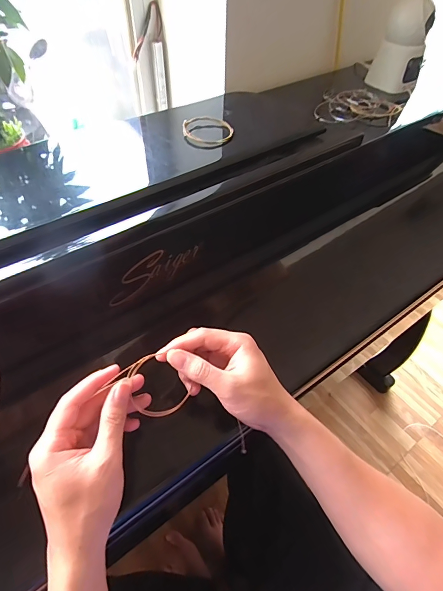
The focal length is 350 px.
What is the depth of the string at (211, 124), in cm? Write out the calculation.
Opposite edges: (182, 132), (234, 132)
Actual span ≈ 6.9 cm
Span in the image = 234 - 182 = 52 px
Distance = focal length · actual span / span in the image = 350 · 6.9 / 52 = 46.4 cm
